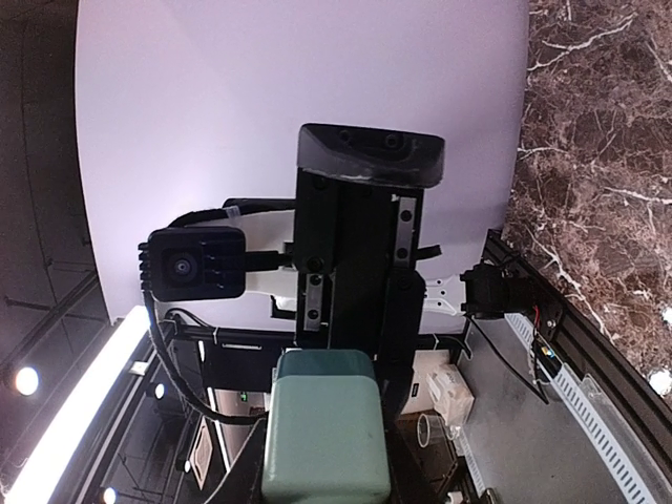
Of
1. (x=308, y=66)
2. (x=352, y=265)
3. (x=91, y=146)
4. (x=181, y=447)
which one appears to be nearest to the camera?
(x=352, y=265)

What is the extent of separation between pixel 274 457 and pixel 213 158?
67.4 centimetres

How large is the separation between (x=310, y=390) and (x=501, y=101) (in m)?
0.727

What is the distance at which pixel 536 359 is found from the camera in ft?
1.722

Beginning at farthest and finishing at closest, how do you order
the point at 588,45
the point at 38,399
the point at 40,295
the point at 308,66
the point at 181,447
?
the point at 181,447
the point at 40,295
the point at 38,399
the point at 308,66
the point at 588,45

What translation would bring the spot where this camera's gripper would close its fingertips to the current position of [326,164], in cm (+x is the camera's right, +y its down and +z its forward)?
(0.0, -8.5, 3.8)

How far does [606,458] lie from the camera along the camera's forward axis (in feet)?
1.034

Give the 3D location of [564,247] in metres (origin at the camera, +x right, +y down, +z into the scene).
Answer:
(0.374, -0.008, 0.481)

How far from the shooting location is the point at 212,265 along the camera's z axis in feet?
0.570

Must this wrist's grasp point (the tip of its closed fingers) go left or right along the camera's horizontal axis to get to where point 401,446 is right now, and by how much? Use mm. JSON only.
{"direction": "right", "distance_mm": 18}

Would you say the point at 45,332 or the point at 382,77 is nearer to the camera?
the point at 382,77

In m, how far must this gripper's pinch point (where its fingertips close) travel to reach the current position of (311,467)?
0.034

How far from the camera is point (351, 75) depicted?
604 millimetres

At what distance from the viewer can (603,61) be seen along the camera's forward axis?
35.1 cm

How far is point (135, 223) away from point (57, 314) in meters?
2.466

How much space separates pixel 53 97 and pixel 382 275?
306.5 centimetres

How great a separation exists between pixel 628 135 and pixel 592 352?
29.4 cm

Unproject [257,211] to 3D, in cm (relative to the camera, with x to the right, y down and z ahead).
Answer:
(-4.8, -2.9, 25.0)

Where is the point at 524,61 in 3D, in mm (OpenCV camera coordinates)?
(399, -385, 578)

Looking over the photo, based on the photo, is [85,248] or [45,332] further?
[85,248]

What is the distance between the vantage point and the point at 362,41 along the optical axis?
578mm

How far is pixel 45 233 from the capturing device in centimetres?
222.1

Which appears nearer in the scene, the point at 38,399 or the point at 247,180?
the point at 247,180

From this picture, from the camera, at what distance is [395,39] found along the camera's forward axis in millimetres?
576

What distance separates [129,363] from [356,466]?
0.704 meters

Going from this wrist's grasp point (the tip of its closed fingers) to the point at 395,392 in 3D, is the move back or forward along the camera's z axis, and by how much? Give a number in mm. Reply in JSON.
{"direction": "forward", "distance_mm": 66}

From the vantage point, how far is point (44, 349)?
2164 millimetres
